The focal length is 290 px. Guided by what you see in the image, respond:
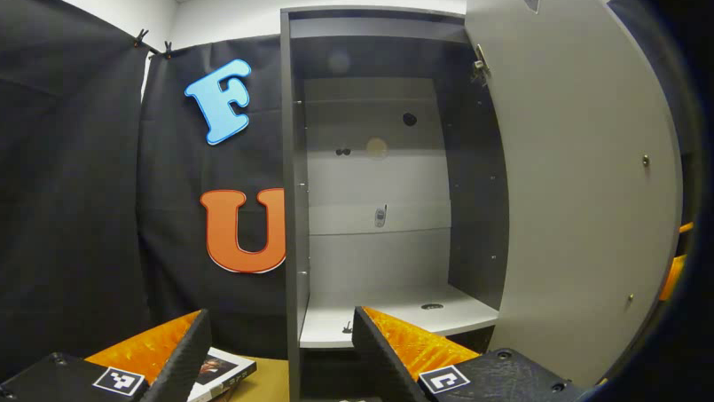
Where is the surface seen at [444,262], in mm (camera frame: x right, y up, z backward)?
(224, -170, -668)

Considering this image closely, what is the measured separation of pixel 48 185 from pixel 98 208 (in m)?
0.199

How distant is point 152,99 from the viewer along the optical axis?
805 millimetres

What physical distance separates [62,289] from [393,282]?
92.4cm

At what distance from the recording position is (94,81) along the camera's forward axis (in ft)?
1.756

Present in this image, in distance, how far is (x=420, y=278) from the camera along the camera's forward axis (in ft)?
2.171

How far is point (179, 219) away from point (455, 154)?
0.833m

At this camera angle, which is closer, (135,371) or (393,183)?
(135,371)

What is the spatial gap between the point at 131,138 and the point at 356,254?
864 millimetres

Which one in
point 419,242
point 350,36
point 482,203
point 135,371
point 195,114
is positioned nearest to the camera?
point 135,371

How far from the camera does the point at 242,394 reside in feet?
1.733

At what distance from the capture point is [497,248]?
0.469 m

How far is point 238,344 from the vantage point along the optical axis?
2.452ft

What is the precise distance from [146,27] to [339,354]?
6.985 ft

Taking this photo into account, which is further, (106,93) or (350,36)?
(106,93)

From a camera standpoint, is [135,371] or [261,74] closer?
[135,371]

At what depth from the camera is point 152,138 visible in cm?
78.9

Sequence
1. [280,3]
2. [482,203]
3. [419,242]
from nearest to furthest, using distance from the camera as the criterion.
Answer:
[482,203]
[419,242]
[280,3]

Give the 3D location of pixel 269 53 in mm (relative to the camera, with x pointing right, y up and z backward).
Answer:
(-299, 631, -894)

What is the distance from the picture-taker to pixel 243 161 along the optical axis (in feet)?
2.708

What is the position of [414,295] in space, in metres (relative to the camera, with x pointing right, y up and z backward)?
(0.136, -0.234, -0.589)

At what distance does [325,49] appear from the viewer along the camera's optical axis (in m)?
0.479

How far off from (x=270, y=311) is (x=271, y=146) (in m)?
0.575
